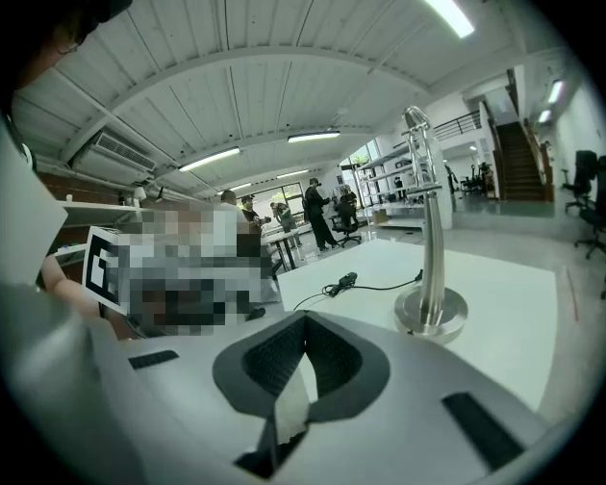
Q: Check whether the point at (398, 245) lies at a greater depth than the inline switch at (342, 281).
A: yes
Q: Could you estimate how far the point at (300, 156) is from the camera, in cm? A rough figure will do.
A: 428 cm
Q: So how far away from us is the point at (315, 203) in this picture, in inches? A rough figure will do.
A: 121 in
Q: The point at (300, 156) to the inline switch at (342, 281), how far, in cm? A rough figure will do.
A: 484 cm
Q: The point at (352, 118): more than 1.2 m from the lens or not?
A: yes
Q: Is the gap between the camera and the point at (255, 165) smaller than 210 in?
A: yes
